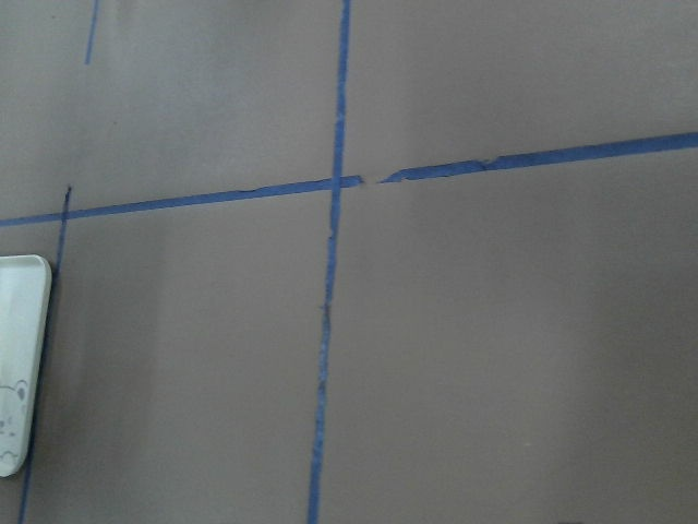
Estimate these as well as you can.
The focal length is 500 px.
The camera sees point (569, 418) at a depth of 12.8 inches.
From the camera's viewpoint, the farther of point (452, 409) and point (145, 100) is point (145, 100).
In camera coordinates, point (373, 300) has a depth of 16.0 inches.
